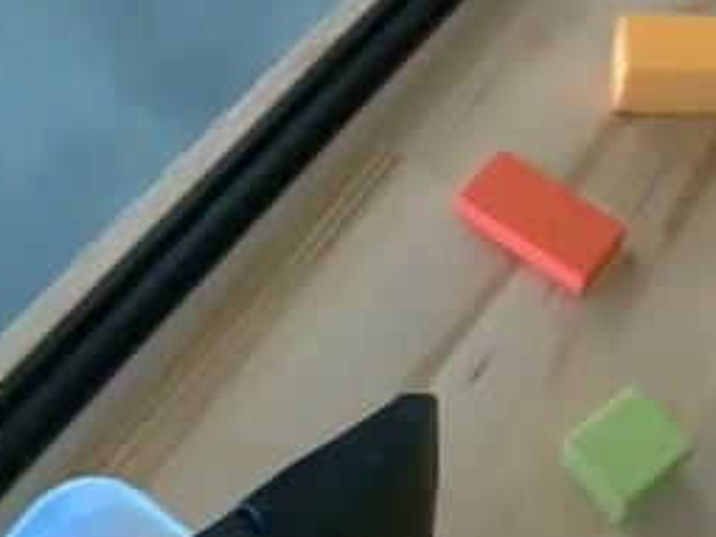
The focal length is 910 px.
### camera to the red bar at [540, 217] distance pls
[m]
0.342 meters

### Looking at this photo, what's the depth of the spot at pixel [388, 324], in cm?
34.7 centimeters

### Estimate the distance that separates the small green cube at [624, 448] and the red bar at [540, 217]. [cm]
9.9 centimeters

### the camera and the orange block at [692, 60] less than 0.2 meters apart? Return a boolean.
False

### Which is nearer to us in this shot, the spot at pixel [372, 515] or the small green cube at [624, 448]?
The spot at pixel [372, 515]

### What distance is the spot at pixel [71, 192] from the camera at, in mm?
1457 millimeters

